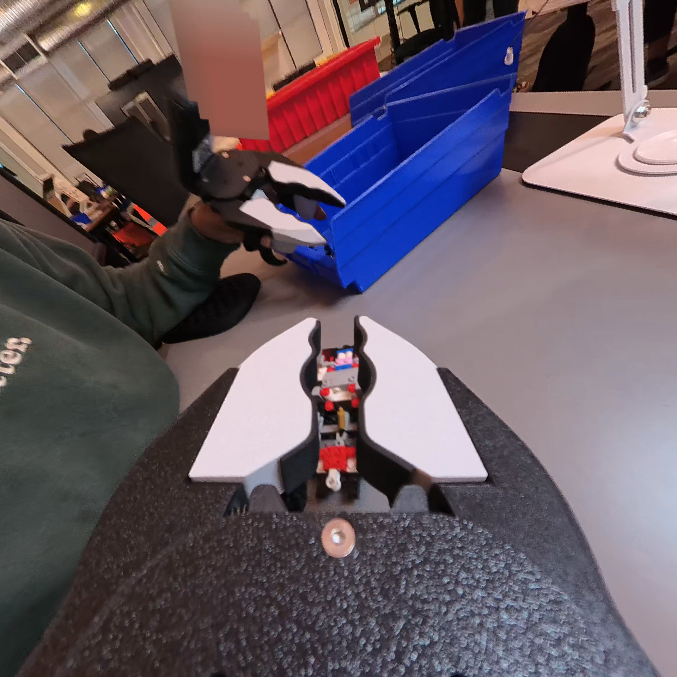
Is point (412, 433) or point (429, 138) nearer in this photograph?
point (412, 433)

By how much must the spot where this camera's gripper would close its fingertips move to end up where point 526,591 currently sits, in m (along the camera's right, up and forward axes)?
(0.029, -0.047, -0.101)

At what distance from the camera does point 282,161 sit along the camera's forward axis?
0.32m

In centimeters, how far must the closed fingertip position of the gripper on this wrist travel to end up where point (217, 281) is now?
36.1

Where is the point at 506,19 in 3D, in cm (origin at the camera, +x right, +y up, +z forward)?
(30.4, 57.6, 51.3)

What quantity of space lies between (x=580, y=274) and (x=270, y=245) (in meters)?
0.30

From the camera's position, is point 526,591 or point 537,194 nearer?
point 526,591

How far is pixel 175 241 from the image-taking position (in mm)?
379

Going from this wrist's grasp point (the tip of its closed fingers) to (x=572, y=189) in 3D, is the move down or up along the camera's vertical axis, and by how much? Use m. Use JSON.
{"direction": "up", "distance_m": 0.151}

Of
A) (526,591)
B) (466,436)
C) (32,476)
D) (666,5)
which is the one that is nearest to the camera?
(526,591)

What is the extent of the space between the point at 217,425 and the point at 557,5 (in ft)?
1.47

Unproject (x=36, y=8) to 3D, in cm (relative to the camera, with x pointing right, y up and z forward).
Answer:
(-397.4, 434.0, 373.3)

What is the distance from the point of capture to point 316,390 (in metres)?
0.24

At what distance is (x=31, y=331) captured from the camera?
24.8 centimetres

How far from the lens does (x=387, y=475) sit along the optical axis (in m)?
0.07

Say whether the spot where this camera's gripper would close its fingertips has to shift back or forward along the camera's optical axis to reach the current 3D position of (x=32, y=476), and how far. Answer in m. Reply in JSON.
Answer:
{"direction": "forward", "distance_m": 0.053}

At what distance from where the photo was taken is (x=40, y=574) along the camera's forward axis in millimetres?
179

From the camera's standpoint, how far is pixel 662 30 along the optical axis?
147.4 cm

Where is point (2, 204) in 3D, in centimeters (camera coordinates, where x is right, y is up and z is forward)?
(-68.9, 27.5, 58.3)

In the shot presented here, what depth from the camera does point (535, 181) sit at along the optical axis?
33.7cm

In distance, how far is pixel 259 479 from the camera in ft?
0.21

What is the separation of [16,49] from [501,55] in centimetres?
721.5

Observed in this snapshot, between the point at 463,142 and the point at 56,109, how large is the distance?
24.263 feet

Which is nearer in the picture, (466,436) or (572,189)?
(466,436)

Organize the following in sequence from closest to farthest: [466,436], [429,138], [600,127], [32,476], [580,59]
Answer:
[466,436], [32,476], [600,127], [429,138], [580,59]

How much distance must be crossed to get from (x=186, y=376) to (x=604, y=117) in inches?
25.50

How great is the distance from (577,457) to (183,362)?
0.43 m
